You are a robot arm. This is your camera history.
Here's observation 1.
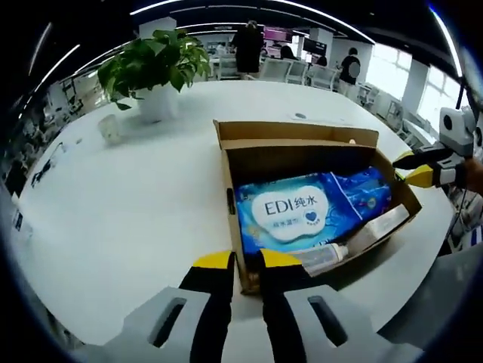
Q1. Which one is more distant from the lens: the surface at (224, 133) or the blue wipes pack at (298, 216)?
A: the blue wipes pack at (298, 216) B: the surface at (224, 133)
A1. B

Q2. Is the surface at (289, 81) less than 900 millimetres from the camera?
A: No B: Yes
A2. A

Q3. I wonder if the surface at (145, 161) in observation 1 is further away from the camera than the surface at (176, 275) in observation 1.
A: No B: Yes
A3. B

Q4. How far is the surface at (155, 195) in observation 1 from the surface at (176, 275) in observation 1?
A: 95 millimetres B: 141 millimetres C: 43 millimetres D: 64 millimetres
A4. B

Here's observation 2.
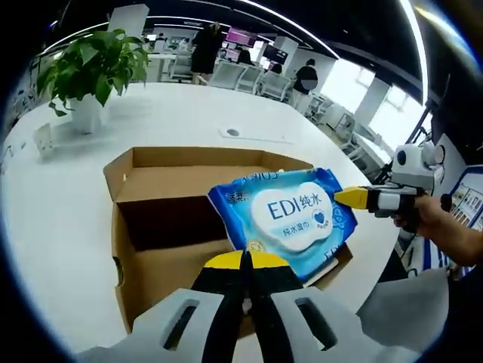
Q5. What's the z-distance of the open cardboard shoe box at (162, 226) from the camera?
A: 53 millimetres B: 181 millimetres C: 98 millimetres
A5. B

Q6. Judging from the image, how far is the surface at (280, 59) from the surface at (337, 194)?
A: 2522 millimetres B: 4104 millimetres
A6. B

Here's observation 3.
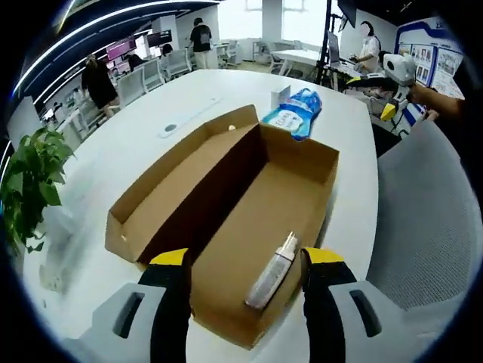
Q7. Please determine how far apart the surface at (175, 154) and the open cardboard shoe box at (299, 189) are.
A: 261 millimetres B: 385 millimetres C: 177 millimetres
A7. A

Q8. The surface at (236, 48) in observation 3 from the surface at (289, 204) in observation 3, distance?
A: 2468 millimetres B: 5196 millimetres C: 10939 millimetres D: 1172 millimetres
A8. B

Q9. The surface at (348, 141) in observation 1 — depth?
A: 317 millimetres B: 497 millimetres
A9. A

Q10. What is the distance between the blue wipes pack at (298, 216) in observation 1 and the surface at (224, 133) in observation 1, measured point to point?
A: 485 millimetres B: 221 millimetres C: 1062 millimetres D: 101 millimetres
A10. B

